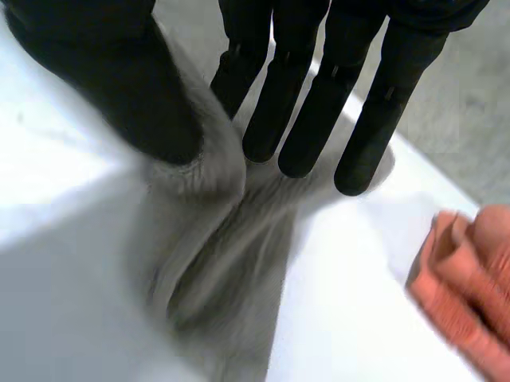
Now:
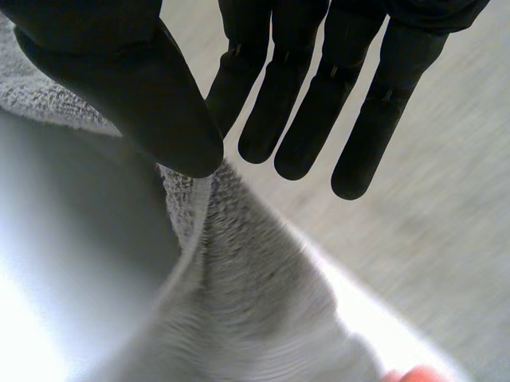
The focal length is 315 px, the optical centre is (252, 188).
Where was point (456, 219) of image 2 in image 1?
out of view
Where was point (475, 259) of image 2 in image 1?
out of view
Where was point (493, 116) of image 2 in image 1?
out of view
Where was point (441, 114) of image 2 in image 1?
out of view
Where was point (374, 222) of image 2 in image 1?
[448, 62]
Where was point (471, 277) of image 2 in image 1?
out of view
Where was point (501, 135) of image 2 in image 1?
out of view
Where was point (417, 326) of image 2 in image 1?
[476, 189]
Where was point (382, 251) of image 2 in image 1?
[451, 100]
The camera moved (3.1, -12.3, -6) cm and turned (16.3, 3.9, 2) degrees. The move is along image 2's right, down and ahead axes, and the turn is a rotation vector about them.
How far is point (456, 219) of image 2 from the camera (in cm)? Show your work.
Same point in image 1: out of view, so can't triangulate
Estimated depth: about 54.5 cm
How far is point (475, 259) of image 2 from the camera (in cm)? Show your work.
Same point in image 1: out of view, so can't triangulate
Estimated depth: about 54.1 cm
